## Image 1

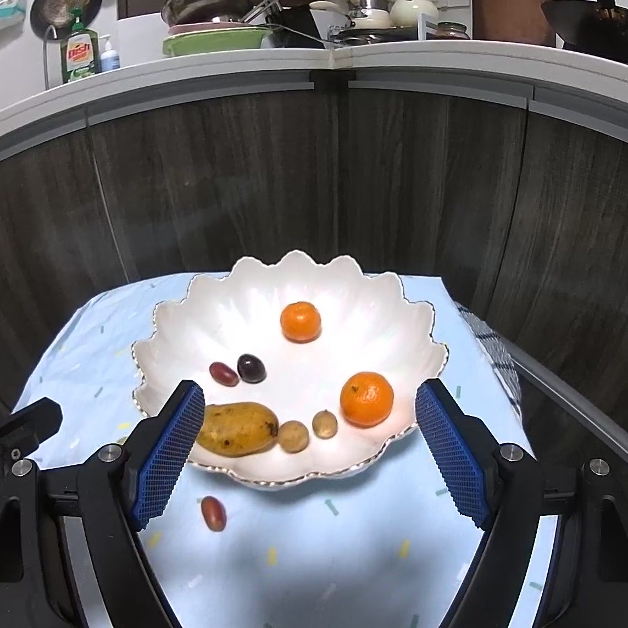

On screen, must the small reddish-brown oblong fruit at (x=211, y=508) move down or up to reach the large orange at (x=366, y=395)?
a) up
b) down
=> a)
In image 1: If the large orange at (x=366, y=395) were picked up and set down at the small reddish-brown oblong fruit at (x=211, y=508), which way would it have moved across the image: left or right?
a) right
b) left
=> b)
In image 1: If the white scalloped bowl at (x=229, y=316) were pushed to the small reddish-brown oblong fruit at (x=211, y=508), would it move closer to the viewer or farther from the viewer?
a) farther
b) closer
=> b)
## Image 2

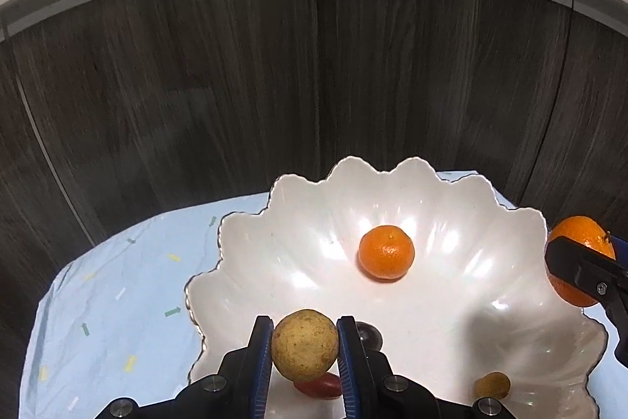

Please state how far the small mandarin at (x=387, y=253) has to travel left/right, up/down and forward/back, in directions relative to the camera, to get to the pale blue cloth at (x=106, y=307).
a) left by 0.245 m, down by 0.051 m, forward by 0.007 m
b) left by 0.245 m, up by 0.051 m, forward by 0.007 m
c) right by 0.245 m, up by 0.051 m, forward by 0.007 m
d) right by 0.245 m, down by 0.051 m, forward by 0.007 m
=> a)
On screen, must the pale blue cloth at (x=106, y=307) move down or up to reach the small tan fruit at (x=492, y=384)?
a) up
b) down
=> b)
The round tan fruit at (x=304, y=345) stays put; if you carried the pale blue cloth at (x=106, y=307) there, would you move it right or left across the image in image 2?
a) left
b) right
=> b)
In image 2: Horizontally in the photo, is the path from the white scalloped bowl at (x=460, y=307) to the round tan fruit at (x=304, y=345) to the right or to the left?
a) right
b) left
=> b)
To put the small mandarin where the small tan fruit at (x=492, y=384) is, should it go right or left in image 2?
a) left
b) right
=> b)
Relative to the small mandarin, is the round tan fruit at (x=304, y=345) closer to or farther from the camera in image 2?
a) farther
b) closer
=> b)
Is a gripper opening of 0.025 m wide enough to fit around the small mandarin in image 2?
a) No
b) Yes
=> a)
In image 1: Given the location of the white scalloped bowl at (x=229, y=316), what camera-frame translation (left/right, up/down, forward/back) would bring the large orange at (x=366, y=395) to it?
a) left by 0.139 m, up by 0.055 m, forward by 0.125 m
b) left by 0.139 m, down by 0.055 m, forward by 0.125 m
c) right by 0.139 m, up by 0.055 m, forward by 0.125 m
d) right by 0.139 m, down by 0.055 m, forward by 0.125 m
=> a)
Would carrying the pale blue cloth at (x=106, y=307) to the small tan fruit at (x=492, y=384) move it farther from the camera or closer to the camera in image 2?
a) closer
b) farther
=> a)
